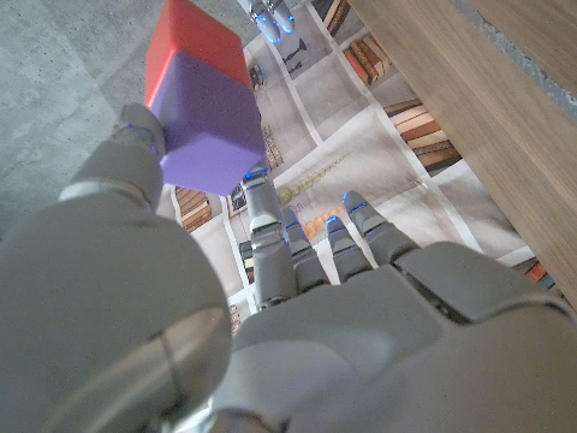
The image puts the surface at (29, 55) at a depth of 730 mm.
The estimated depth of the surface at (112, 30) from the camera is 736 mm.
For the surface at (512, 153) versus the surface at (384, 177), the deeper object is the surface at (384, 177).
Relative to the camera, the surface at (546, 48) sits at a depth of 212 mm.
From where the picture was taken, the surface at (91, 51) is about 758 mm away.
